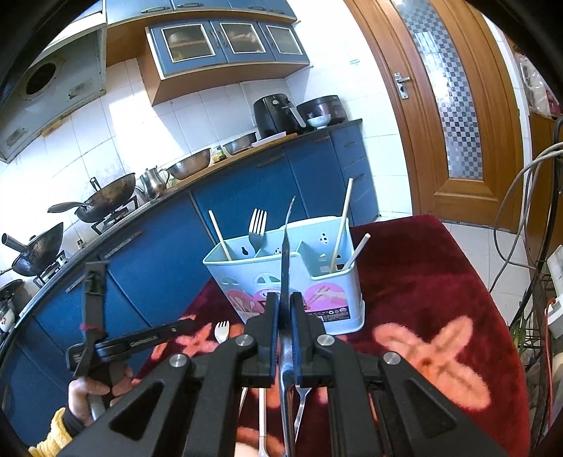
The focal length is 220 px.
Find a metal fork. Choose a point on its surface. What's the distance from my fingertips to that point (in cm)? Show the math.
Where the fingertips would meet: pixel (284, 303), depth ~ 12.9 cm
Metal fork: pixel (258, 225), depth ~ 29.5 cm
Ahead = object depth - fingertip depth = 29.5 - 12.9 = 16.6 cm
Right of the fingertips ~ -3.4 cm
Down from the fingertips ~ -6.2 cm
Total distance = sqrt(ahead**2 + right**2 + down**2) = sqrt(16.6**2 + (-3.4)**2 + (-6.2)**2) = 18.0 cm
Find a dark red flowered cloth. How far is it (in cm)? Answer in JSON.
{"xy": [429, 281], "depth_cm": 27.8}
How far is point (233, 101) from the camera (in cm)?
120.8
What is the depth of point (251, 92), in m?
1.278
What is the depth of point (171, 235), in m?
0.659
